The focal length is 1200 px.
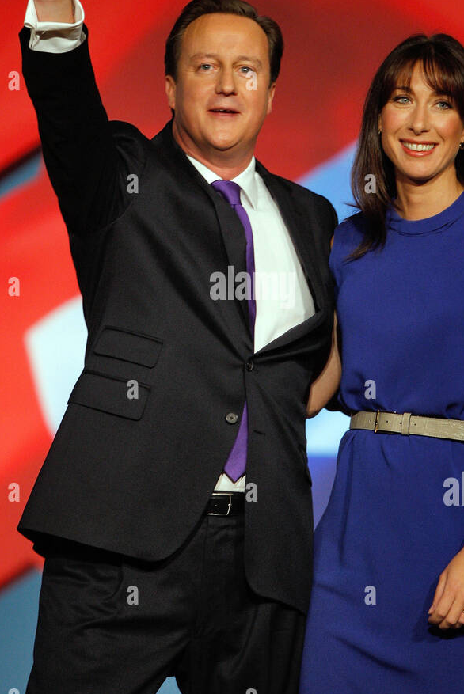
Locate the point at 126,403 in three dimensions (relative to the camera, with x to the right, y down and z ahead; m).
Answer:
(-0.19, 0.10, 2.11)

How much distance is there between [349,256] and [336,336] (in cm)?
17

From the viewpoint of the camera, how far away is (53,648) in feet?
7.04

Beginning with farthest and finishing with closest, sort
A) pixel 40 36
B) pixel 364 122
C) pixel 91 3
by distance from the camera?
pixel 91 3 → pixel 364 122 → pixel 40 36

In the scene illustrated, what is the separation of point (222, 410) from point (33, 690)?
0.61m

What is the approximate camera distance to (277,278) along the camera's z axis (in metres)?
2.28

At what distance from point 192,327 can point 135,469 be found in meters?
0.27

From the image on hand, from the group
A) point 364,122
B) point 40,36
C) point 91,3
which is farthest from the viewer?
point 91,3

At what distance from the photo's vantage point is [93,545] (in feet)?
6.78

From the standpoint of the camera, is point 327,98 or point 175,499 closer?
point 175,499

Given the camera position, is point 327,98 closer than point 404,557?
No

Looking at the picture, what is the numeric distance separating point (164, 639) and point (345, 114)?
74.6 inches

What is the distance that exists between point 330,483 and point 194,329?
4.89 feet

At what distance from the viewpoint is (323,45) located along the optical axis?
3503 mm

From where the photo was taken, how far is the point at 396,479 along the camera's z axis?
7.11ft

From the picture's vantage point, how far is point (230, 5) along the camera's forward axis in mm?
2375

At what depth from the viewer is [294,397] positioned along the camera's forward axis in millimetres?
2233

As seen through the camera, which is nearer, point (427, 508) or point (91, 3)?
point (427, 508)

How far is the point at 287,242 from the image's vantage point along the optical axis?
93.0 inches

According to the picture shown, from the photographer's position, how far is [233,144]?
228 centimetres

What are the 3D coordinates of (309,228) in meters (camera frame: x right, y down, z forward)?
(0.16, -0.24, 2.42)

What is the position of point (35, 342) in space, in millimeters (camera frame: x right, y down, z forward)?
(-571, -14, 3489)

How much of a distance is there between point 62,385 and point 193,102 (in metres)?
1.41
